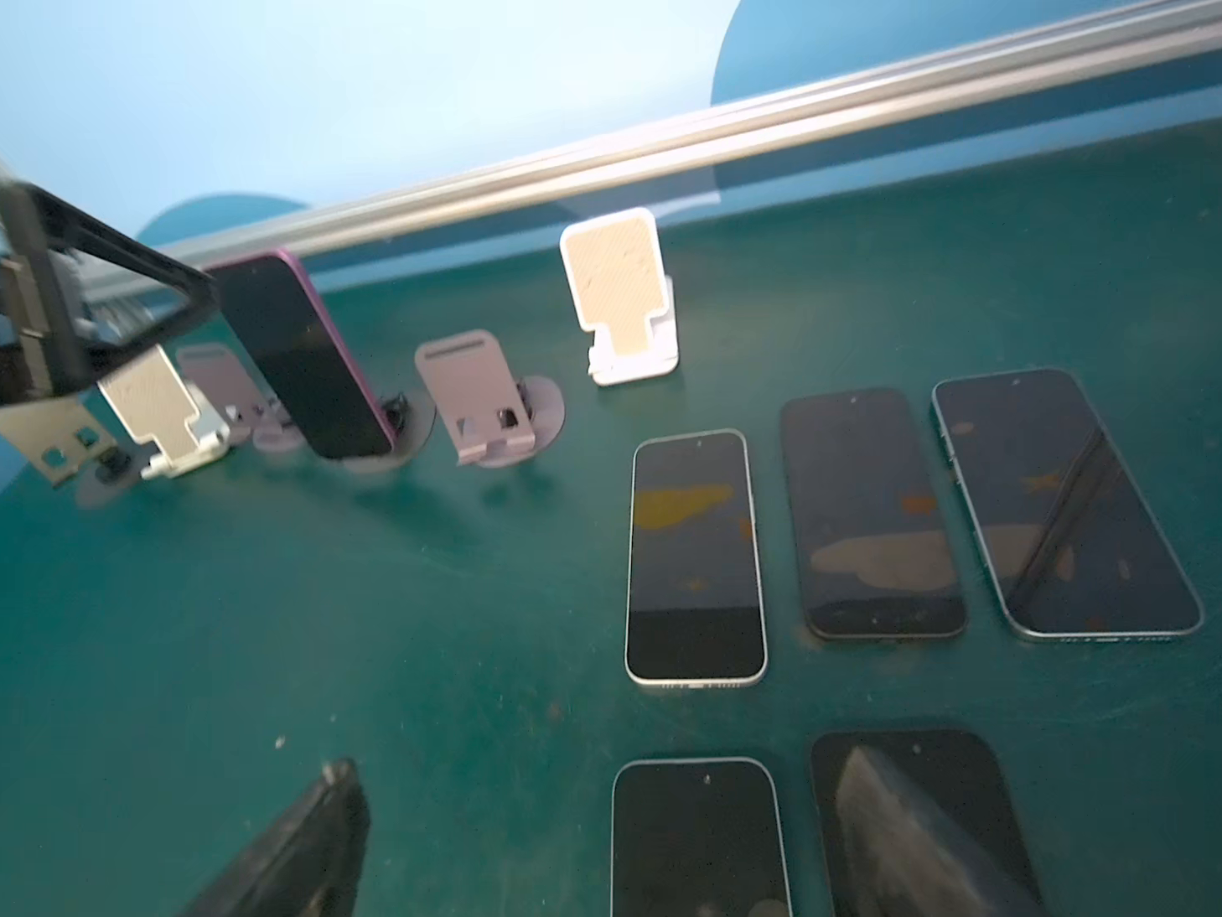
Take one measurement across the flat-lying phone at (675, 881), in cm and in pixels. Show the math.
Physical size ≈ 7.0 cm
Edges: (612, 881), (787, 881)
Size in the image = 787 − 612 = 175 px
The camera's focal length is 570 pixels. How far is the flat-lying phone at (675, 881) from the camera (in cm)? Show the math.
Distance from the camera = focal length × physical size / size in the image = 570 × 7.0 / 175 = 22.8 cm
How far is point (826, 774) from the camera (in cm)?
23.8
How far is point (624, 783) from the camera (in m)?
0.257
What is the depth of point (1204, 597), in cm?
24.3
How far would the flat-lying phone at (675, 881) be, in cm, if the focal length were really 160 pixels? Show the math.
Distance from the camera = focal length × physical size / size in the image = 160 × 7.0 / 175 = 6.4 cm
